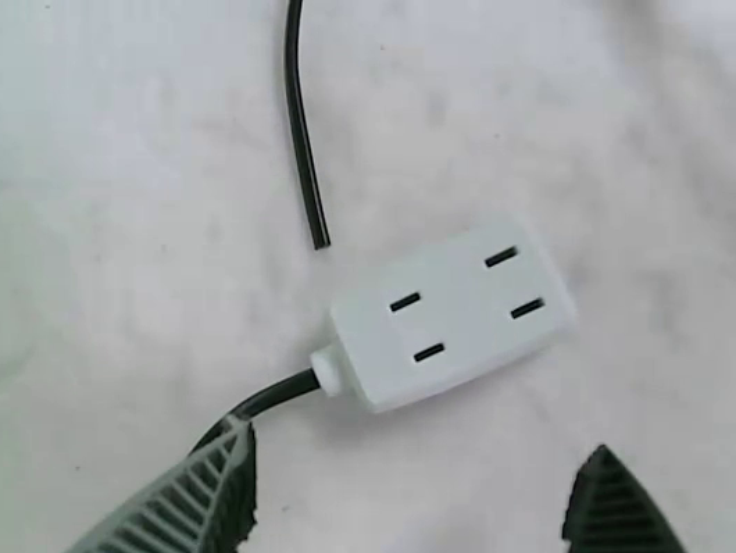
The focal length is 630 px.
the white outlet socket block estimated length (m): 0.046
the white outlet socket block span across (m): 0.029
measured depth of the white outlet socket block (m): 0.131
